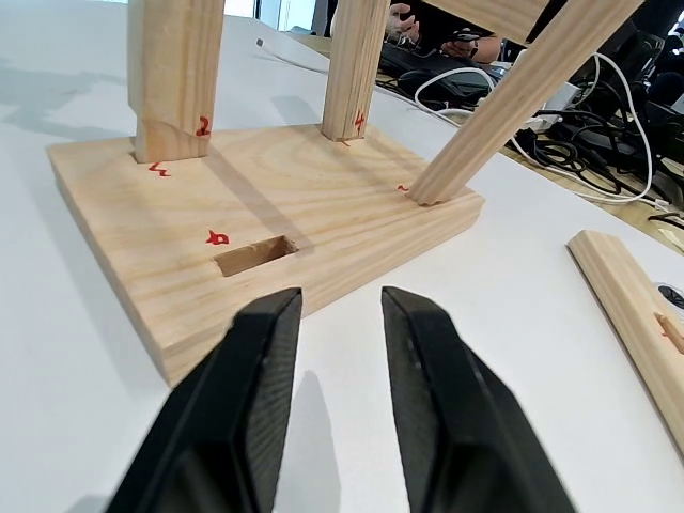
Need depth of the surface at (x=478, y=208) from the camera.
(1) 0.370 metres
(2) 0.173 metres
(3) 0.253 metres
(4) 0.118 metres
3
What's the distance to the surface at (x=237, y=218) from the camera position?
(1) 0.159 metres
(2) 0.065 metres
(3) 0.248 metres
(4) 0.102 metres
1
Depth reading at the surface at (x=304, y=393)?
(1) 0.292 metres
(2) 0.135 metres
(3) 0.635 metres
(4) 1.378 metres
2
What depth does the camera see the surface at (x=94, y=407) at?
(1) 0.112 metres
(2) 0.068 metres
1
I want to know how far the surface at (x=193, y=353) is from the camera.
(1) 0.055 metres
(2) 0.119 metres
2
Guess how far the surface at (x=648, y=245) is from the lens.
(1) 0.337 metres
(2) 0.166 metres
1
